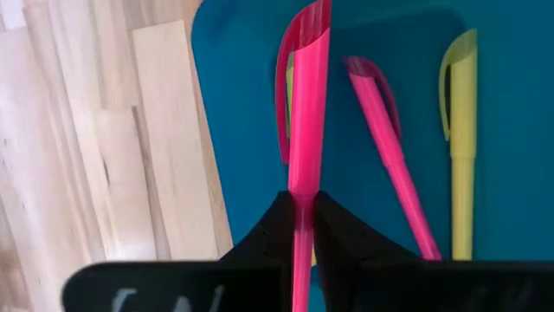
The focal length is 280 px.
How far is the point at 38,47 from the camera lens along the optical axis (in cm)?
21.3

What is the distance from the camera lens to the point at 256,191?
0.614ft

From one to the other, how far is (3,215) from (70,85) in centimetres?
15.9

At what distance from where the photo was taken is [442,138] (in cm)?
14.6

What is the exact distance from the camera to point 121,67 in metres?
0.197

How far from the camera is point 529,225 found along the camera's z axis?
0.145 metres

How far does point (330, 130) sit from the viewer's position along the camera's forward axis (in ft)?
0.526

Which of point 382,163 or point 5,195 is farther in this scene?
point 5,195

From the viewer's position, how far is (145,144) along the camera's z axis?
204 mm

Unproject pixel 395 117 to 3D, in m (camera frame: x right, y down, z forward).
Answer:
(0.060, -0.021, 0.145)

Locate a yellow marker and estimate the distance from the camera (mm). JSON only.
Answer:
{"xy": [459, 130], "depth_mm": 136}

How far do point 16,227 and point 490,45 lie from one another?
1.287 ft

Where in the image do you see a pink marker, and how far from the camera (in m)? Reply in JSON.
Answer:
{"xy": [307, 105], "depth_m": 0.091}

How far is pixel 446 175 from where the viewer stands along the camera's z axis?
149 mm

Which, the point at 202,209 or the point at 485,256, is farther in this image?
the point at 202,209

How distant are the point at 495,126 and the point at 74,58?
0.903ft

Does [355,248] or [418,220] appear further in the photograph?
[418,220]

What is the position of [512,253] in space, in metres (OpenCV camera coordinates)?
(0.126, 0.051, 0.150)

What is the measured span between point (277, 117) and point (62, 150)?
7.41 inches
